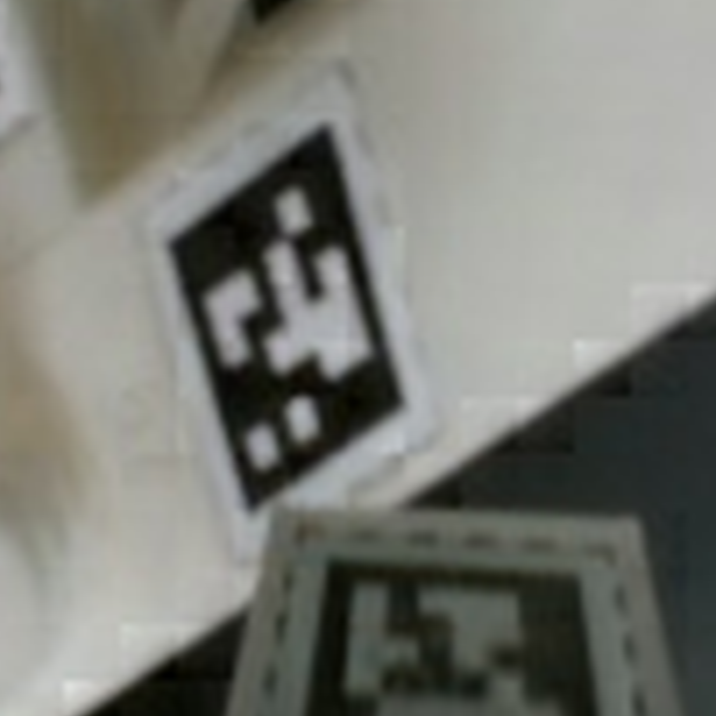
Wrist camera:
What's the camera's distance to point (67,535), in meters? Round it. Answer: 0.13 meters
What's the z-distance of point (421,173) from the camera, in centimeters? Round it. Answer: 12 centimeters
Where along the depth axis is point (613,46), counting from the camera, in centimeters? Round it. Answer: 12 centimeters
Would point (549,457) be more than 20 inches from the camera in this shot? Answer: nope
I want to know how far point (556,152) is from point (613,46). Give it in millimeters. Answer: 9 millimeters
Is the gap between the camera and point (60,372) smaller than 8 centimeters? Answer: nope
